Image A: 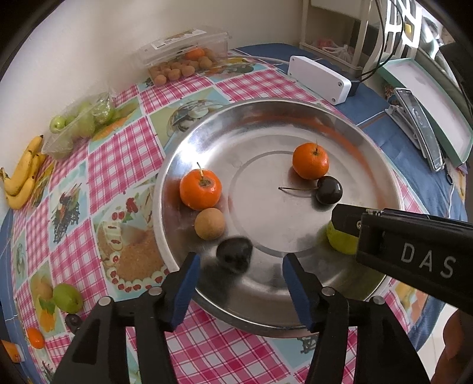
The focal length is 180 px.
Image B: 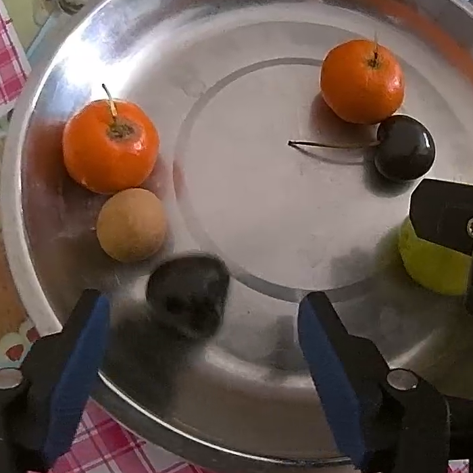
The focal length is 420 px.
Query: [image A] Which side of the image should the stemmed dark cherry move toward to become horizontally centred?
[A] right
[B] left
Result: [B]
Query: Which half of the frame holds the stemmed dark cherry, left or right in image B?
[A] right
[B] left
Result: [A]
